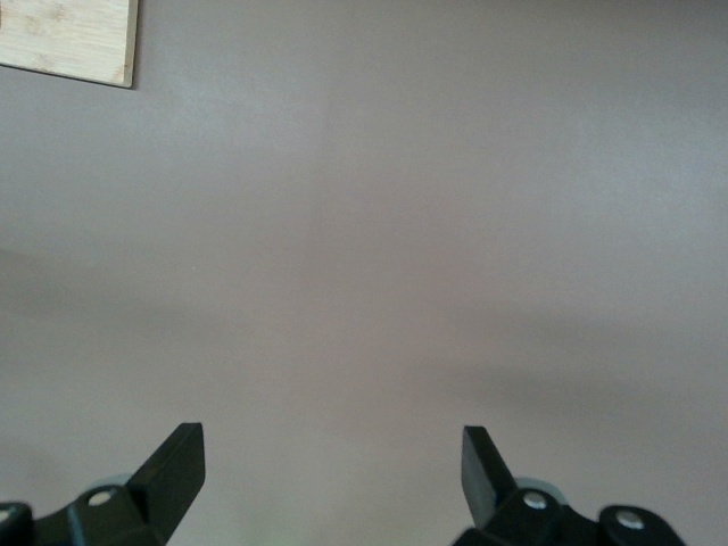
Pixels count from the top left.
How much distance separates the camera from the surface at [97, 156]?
21.2 in.
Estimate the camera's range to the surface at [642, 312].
21.0 in.
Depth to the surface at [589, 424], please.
22.2 in.
